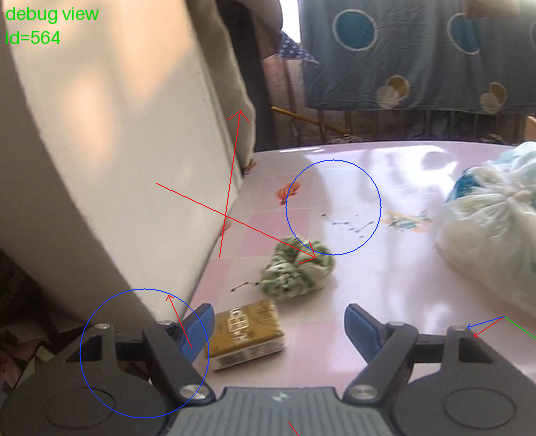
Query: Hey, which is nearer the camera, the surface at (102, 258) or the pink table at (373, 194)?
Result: The surface at (102, 258).
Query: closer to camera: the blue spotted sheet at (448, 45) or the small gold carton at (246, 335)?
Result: The small gold carton.
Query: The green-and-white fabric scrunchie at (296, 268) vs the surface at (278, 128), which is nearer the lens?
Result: The green-and-white fabric scrunchie at (296, 268).
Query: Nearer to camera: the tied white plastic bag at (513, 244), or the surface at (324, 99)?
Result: The tied white plastic bag at (513, 244).
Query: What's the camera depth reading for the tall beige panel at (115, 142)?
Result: 246 millimetres.
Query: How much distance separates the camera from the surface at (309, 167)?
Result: 539 millimetres.
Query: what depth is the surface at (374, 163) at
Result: 500 millimetres.
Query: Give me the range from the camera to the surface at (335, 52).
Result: 1211 millimetres.
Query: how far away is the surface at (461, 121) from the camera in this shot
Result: 1258 millimetres.
